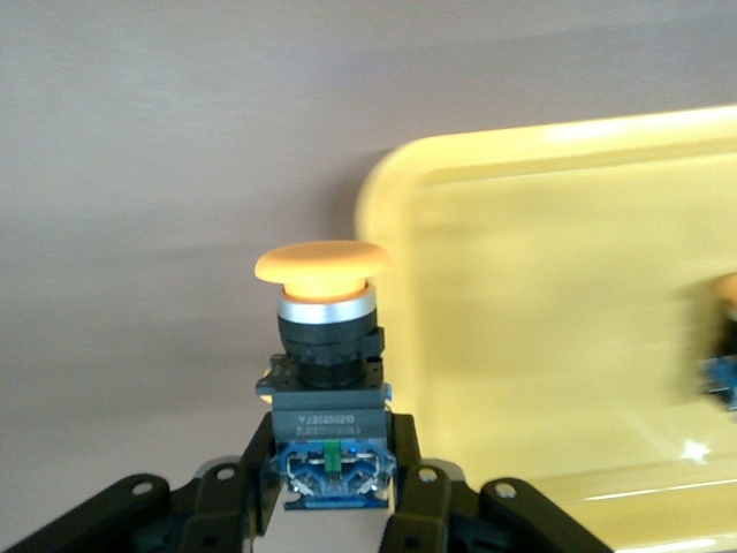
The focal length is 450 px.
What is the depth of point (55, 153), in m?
0.215
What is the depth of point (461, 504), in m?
0.111
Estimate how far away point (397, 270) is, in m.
0.219
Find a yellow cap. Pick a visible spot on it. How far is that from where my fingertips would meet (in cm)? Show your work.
Where the fingertips would meet: pixel (342, 440), depth ≈ 16.4 cm
Yellow cap: pixel (328, 271), depth ≈ 12.1 cm
Forward = object depth - fingertip depth = 12.1 - 16.4 = -4.3 cm
Right of the fingertips ≈ -0.1 cm
Down from the fingertips ≈ -6.2 cm
Total distance = √(forward² + right² + down²) = √((-4.3)² + (-0.1)² + (-6.2)²) = 7.5 cm
